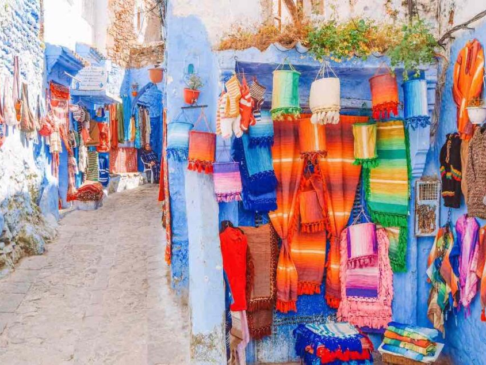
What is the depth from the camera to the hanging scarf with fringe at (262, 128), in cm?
448.4
